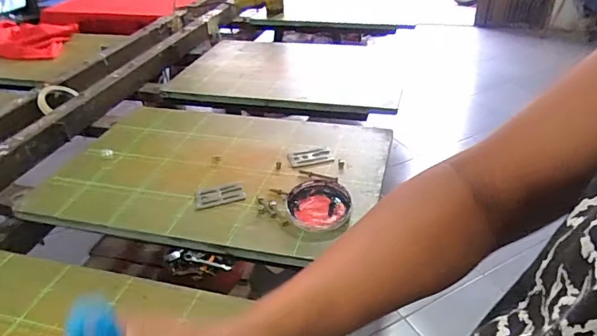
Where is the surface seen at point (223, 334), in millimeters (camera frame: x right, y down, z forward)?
(-41, 91, 254)

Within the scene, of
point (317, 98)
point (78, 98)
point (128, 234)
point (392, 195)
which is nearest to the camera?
point (392, 195)

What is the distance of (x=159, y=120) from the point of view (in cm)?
101.8

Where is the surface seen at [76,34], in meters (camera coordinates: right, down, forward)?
(-0.738, -0.445, 1.536)

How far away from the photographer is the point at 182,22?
1.59m

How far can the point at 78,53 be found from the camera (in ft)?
4.78

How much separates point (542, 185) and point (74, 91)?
1.10 meters

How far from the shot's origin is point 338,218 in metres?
0.71

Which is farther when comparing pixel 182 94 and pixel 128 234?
pixel 182 94

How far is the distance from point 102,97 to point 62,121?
0.20m

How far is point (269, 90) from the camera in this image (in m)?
1.16

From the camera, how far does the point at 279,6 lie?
179.1 centimetres

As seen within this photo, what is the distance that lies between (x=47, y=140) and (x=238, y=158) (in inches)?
15.21

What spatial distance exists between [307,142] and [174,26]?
889 mm

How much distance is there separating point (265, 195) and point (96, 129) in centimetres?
49.7

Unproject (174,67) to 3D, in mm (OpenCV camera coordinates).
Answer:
(-371, -302, 1390)

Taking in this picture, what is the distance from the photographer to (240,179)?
83.3 centimetres

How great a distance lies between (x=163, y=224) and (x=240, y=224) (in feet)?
0.42

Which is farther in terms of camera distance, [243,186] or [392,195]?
[243,186]

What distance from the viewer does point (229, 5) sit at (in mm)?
1660

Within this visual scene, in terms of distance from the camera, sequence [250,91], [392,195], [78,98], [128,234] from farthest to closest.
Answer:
[250,91]
[78,98]
[128,234]
[392,195]

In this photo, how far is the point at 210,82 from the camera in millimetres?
1163

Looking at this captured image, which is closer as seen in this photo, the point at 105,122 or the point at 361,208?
the point at 361,208
